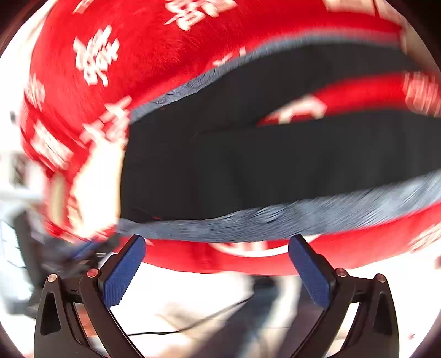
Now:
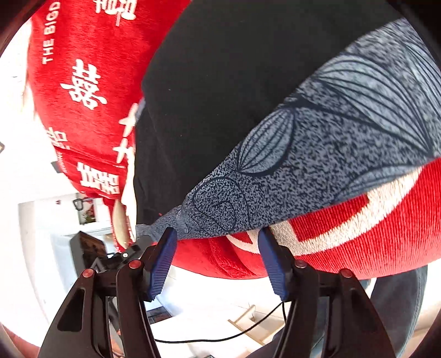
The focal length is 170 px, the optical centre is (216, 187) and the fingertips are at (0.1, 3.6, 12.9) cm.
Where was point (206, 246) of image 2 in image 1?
[191, 247]
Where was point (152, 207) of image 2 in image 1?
[142, 208]
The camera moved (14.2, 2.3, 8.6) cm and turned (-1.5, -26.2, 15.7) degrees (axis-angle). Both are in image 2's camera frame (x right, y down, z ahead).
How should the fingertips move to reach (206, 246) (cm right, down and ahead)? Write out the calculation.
Same point in image 1: (191, 247)
Lens distortion: small
With the camera's turn undone = (191, 247) rotated by (1.5, 26.2, -15.7) degrees = (288, 239)
Disparity in x = 288 - 206 = 82 px
Pixels from centre = 288 - 216 = 72 px
Depth = (focal length * move right - pixels from centre * move ahead) / disparity = (170 * 14.2 - 72 * 8.6) / 82 = (2414 - 619.2) / 82 = 1794.8 / 82 = 21.9 cm
Right of the camera: about -1.4 cm
Down from the camera: about 7.8 cm
From the fingertips = (right, down, depth) - fingertips = (-1.4, 7.8, 21.9) - (0.1, 3.6, 12.9) = (-1.5, 4.2, 9.0) cm
Would the fingertips close on that exact spot? no
